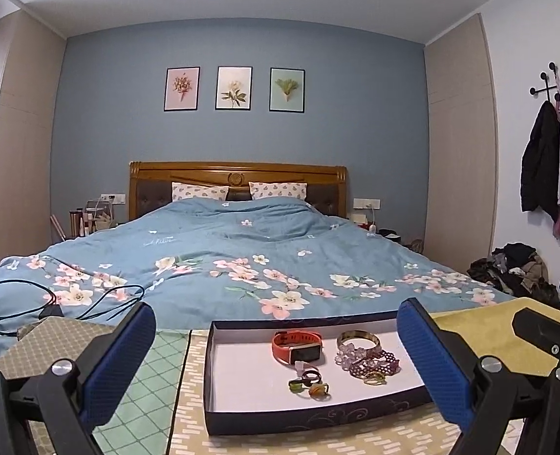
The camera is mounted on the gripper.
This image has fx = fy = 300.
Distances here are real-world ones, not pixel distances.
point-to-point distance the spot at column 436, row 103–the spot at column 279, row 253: 2.22 m
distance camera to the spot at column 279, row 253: 1.28 m
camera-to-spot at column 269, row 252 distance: 1.24 m
